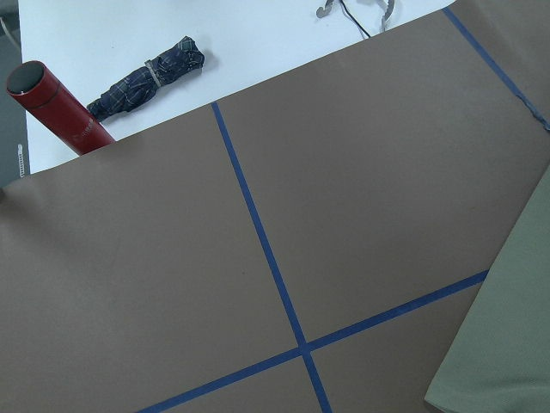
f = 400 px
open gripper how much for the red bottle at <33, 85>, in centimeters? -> 5.9 centimeters.
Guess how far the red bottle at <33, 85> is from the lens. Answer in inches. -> 21.7 inches.
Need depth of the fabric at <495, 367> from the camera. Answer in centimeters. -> 42.6 centimeters.
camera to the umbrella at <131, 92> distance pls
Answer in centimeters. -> 76.8 centimeters.
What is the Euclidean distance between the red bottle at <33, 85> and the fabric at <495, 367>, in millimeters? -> 676 millimeters.
